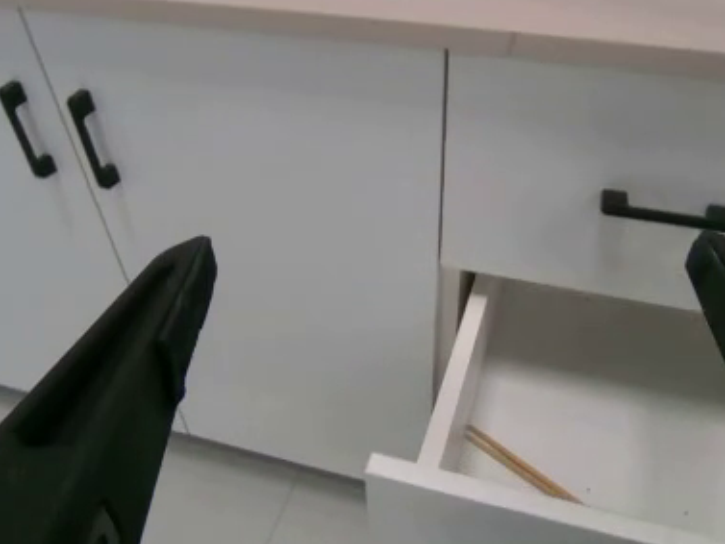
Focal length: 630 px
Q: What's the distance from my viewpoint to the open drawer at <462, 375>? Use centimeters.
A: 55.1 cm, roughly.
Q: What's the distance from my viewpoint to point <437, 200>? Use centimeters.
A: 55.7 cm, roughly.
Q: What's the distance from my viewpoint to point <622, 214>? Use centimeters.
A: 48.5 cm, roughly.
